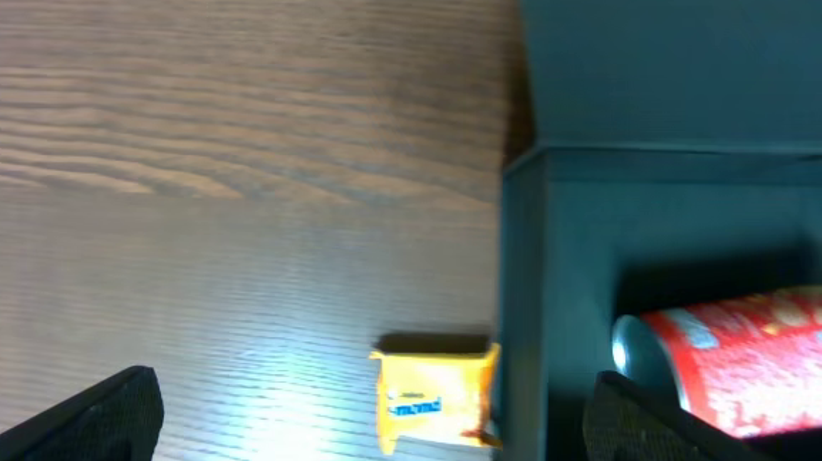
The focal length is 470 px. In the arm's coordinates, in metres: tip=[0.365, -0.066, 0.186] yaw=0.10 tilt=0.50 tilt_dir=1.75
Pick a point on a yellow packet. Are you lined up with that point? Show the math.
Yellow packet: at (433, 386)
Going straight down, the gripper lands at: (381, 298)
Gap right in the picture ~ 0.031 m
Gap up in the picture ~ -0.046 m
Picture right, in the arm's axes = (cos(yaw), sin(yaw)) = (cos(0.10), sin(0.10)) = (0.995, 0.100)
Picture up, in the arm's axes = (-sin(yaw), cos(yaw)) = (-0.100, 0.995)
Move = gap right * picture right + gap up * picture up = 0.031 * (0.995, 0.100) + (-0.046) * (-0.100, 0.995) = (0.035, -0.043) m
Goal = tip + move = (0.365, -0.066) + (0.035, -0.043) = (0.400, -0.109) m
Distance to move = sqrt(0.035**2 + (-0.043)**2) = 0.055 m
Lined up (within 0.02 m)? 0.055 >= 0.02, so no
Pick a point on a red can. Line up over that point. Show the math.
Red can: at (725, 356)
Going straight down, the gripper lands at: (381, 298)
Gap right in the picture ~ 0.160 m
Gap up in the picture ~ -0.018 m
Picture right, in the arm's axes = (cos(yaw), sin(yaw)) = (cos(0.10), sin(0.10)) = (0.995, 0.100)
Picture up, in the arm's axes = (-sin(yaw), cos(yaw)) = (-0.100, 0.995)
Move = gap right * picture right + gap up * picture up = 0.160 * (0.995, 0.100) + (-0.018) * (-0.100, 0.995) = (0.161, -0.002) m
Goal = tip + move = (0.365, -0.066) + (0.161, -0.002) = (0.526, -0.068) m
Distance to move = sqrt(0.161**2 + (-0.002)**2) = 0.161 m
Lined up before moving (within 0.02 m)? 0.161 >= 0.02, so no
